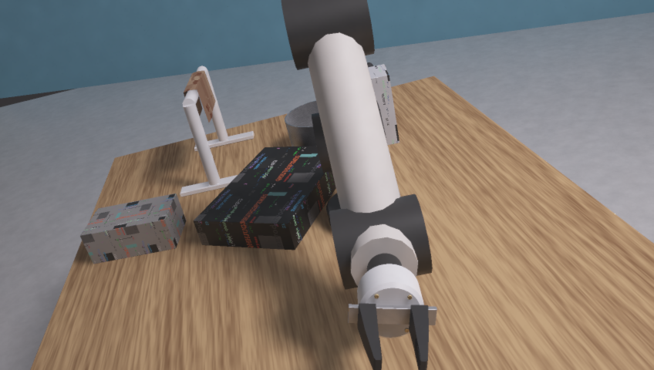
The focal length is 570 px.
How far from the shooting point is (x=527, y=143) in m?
2.62

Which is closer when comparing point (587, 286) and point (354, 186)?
point (354, 186)

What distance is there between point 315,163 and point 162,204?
0.32 metres

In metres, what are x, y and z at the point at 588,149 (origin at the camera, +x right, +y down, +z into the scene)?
(1.127, -0.151, 2.455)

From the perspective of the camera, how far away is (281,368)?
0.76 metres

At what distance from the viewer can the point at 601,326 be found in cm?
71.4

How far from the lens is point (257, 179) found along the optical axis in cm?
115.5

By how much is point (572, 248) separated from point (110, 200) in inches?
39.78

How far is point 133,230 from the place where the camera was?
1071 millimetres

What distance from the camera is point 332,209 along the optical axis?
1034 mm

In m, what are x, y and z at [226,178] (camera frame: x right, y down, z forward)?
(-0.229, -0.015, 1.299)

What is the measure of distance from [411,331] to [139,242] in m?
0.68

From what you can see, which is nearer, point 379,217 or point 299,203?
point 379,217

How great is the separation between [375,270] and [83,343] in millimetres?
540

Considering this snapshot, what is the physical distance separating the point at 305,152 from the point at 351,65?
481 millimetres

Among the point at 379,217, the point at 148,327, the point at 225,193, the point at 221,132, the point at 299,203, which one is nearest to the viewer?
the point at 379,217

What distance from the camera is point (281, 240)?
1.00 metres

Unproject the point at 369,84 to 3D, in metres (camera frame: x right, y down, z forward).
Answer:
(0.058, -0.136, 0.773)

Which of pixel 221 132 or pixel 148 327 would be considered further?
pixel 221 132

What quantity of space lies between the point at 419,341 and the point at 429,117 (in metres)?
0.94

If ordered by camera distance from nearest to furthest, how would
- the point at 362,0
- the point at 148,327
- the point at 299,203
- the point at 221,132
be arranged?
the point at 362,0 < the point at 148,327 < the point at 299,203 < the point at 221,132

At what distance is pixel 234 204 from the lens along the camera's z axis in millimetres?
1080

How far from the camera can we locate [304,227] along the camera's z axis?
103.8 cm
